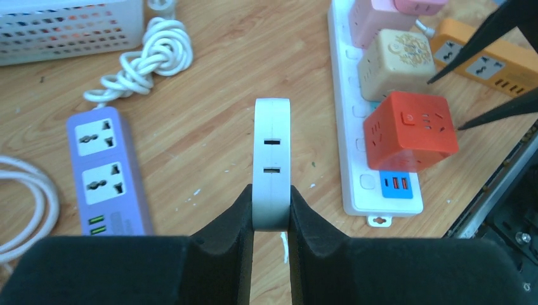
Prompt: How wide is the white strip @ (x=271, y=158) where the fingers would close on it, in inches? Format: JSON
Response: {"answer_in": 0.6}

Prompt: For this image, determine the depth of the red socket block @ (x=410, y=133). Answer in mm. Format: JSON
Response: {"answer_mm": 240}

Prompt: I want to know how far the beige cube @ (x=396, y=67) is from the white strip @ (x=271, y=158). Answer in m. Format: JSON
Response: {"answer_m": 0.213}

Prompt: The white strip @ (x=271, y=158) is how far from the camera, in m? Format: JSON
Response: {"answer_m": 0.119}

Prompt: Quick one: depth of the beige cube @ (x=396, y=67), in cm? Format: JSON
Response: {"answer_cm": 26.9}

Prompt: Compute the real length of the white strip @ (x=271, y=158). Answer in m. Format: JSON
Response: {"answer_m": 0.059}

